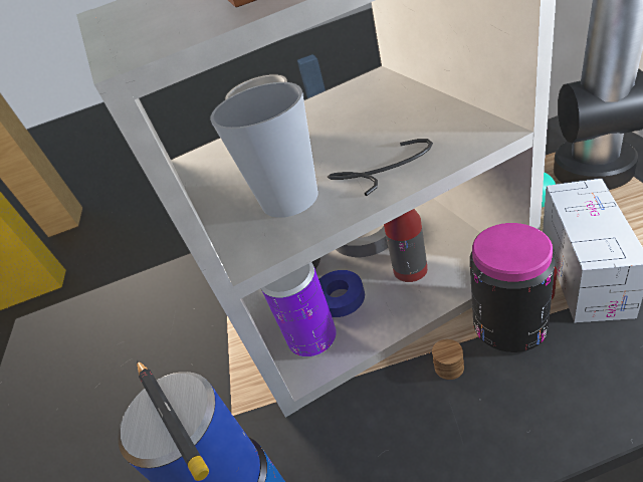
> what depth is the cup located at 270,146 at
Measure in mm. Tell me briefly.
Around 424mm.
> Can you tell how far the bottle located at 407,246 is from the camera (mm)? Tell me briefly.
Around 608mm.
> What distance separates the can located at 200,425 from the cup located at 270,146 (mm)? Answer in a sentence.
The distance is about 237mm.
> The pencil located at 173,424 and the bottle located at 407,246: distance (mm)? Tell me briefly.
Around 375mm, point to point.
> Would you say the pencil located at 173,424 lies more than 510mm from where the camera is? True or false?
false
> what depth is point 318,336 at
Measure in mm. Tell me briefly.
Somewhere near 574mm.
